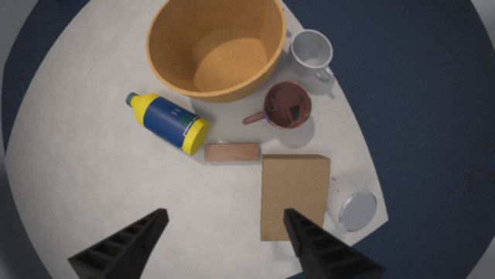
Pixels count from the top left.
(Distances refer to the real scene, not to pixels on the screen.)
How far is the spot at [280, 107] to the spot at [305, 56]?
Approximately 120 mm
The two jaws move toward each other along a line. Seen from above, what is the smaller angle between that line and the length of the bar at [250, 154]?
Approximately 1 deg
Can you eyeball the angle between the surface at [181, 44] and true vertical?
Approximately 10 deg
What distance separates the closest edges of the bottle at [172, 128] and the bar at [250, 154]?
Approximately 7 mm
